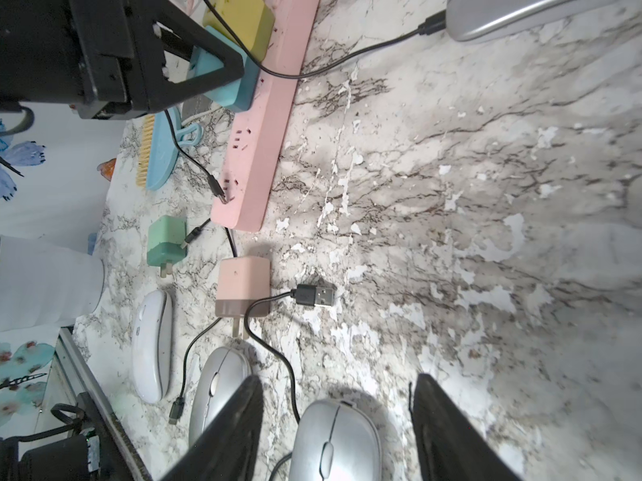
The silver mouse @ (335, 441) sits 0.15 m from the camera.
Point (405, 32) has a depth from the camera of 0.19 m.
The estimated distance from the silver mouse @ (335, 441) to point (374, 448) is 0.02 m.
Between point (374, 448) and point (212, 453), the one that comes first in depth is point (212, 453).
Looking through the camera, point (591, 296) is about 0.11 m away.
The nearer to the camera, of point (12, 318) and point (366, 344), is point (366, 344).
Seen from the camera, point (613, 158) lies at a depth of 0.11 m.
